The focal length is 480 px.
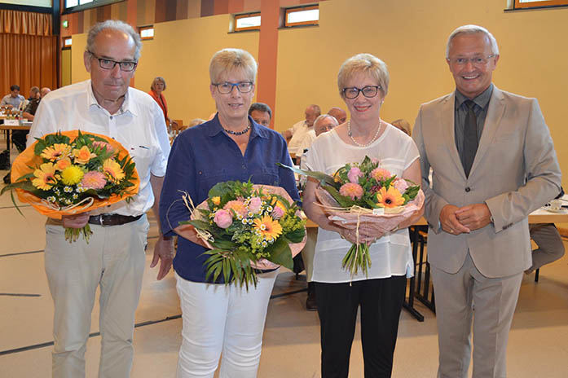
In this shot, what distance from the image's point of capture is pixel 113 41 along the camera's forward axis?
2.11 meters

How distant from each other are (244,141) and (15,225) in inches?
222

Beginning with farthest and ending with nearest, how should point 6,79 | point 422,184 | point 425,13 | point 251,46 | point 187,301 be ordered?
point 6,79 > point 251,46 > point 425,13 > point 422,184 > point 187,301

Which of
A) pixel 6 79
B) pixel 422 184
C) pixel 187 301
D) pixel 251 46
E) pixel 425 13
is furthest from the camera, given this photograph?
pixel 6 79

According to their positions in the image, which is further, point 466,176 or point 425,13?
point 425,13

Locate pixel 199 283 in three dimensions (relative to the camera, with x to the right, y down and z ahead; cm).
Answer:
(-35, 39, 198)

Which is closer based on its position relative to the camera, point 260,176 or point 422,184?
point 260,176

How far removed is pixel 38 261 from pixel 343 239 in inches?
159

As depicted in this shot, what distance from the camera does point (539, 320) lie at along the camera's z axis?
13.2 ft

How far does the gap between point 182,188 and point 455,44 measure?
1436 mm

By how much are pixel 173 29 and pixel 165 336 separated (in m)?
12.1

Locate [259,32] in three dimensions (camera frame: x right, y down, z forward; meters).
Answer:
(-0.57, -3.65, 11.18)

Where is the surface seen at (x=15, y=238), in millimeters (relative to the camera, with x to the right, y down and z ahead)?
(-3263, 600, 5855)

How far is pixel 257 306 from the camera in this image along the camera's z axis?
2.02m

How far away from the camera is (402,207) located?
1775 mm

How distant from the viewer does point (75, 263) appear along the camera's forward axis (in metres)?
2.12

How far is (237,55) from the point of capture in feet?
6.46

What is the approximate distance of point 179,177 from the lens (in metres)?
1.97

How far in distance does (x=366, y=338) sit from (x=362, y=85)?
1159 mm

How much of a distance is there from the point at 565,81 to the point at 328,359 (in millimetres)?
6200

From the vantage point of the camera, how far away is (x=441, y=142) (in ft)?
7.64

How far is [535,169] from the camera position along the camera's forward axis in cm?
221

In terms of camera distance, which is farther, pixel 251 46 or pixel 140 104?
pixel 251 46
